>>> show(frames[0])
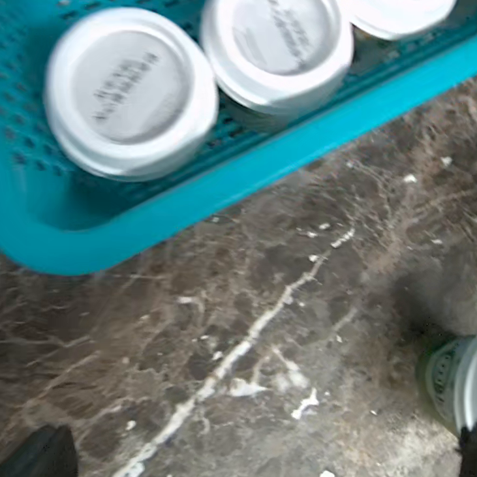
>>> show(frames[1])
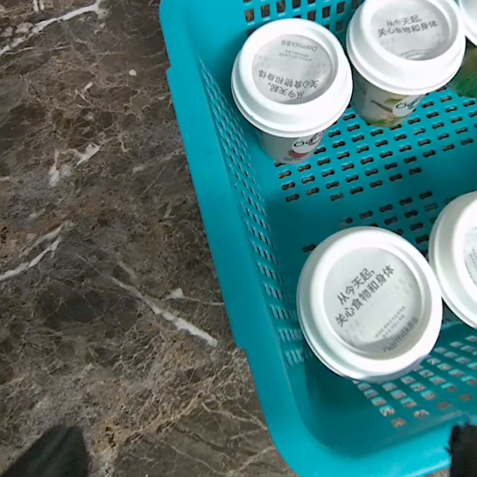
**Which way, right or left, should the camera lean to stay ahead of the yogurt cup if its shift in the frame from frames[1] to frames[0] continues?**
Left

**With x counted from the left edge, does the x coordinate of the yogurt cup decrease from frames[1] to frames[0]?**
Yes

